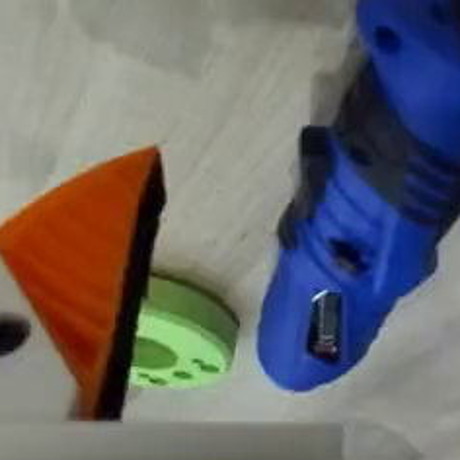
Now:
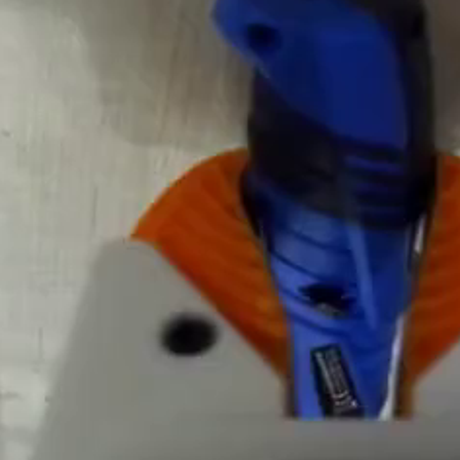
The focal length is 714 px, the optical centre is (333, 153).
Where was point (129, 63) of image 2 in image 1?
[252, 27]
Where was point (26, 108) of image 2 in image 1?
[148, 38]
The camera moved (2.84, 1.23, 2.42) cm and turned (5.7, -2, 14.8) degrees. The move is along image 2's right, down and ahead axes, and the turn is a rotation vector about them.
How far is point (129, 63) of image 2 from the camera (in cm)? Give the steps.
In image 1: (252, 27)
Lens distortion: small
With the camera's turn undone = (252, 27) rotated by (-5.7, 2, -14.8) degrees = (258, 120)
Parallax in x = 258 - 129 = 129 px
Pixels from centre = 258 - 333 = -75 px
Depth = (focal length * move right - pixels from centre * move ahead) / parallax = (714 * 2.84 - (-75) * 2.42) / 129 = (2027.76 - (-181.5)) / 129 = 2209.26 / 129 = 17.1 cm
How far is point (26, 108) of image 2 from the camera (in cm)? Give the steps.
In image 1: (148, 38)
Lens distortion: small
With the camera's turn undone = (148, 38) rotated by (-5.7, 2, -14.8) degrees = (162, 157)
Parallax in x = 162 - 26 = 136 px
Pixels from centre = 162 - 333 = -171 px
Depth = (focal length * move right - pixels from centre * move ahead) / parallax = (714 * 2.84 - (-171) * 2.42) / 136 = (2027.76 - (-413.82)) / 136 = 2441.58 / 136 = 18.0 cm
